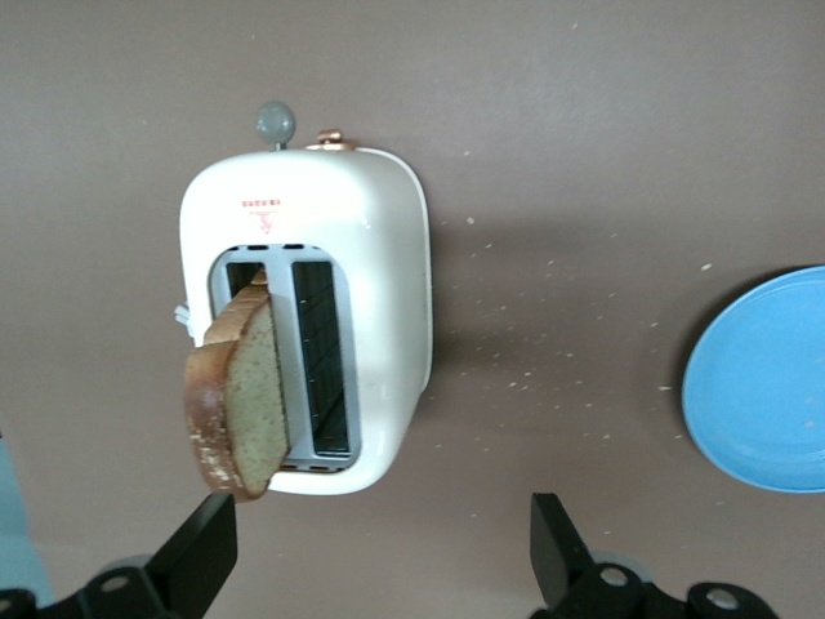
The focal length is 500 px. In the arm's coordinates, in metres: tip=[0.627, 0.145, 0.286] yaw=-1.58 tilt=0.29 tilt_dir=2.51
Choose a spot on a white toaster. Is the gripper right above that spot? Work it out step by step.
White toaster: pixel (328, 216)
Spot straight below the gripper: (460, 280)
Offset right in the picture ≈ -0.061 m
Offset up in the picture ≈ 0.076 m
Picture right, in the arm's axes = (cos(yaw), sin(yaw)) = (cos(-1.58), sin(-1.58)) = (-0.009, -1.000)
Picture up, in the arm's axes = (-sin(yaw), cos(yaw)) = (1.000, -0.009)
Move = offset right × picture right + offset up × picture up = -0.061 × (-0.009, -1.000) + 0.076 × (1.000, -0.009) = (0.077, 0.060) m
Target = tip + move = (0.627, 0.145) + (0.077, 0.060) = (0.704, 0.205) m
Distance to move = √(0.077² + 0.060²) = 0.098 m
Lined up (within 0.02 m)? 0.098 ≥ 0.02, so no
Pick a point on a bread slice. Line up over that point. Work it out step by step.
Bread slice: pixel (236, 418)
Spot straight below the gripper: (460, 280)
Offset right in the picture ≈ -0.095 m
Offset up in the picture ≈ -0.017 m
Picture right, in the arm's axes = (cos(yaw), sin(yaw)) = (cos(-1.58), sin(-1.58)) = (-0.009, -1.000)
Picture up, in the arm's axes = (-sin(yaw), cos(yaw)) = (1.000, -0.009)
Move = offset right × picture right + offset up × picture up = -0.095 × (-0.009, -1.000) + (-0.017) × (1.000, -0.009) = (-0.016, 0.095) m
Target = tip + move = (0.627, 0.145) + (-0.016, 0.095) = (0.611, 0.240) m
Distance to move = √((-0.016)² + 0.095²) = 0.096 m
Already lined up (within 0.02 m)? 0.096 ≥ 0.02, so no
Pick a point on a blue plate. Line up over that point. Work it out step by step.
Blue plate: pixel (754, 374)
Spot straight below the gripper: (460, 280)
Offset right in the picture ≈ 0.249 m
Offset up in the picture ≈ -0.075 m
Picture right, in the arm's axes = (cos(yaw), sin(yaw)) = (cos(-1.58), sin(-1.58)) = (-0.009, -1.000)
Picture up, in the arm's axes = (-sin(yaw), cos(yaw)) = (1.000, -0.009)
Move = offset right × picture right + offset up × picture up = 0.249 × (-0.009, -1.000) + (-0.075) × (1.000, -0.009) = (-0.077, -0.248) m
Target = tip + move = (0.627, 0.145) + (-0.077, -0.248) = (0.550, -0.103) m
Distance to move = √((-0.077)² + (-0.248)²) = 0.260 m
Already lined up (within 0.02 m)? 0.260 ≥ 0.02, so no
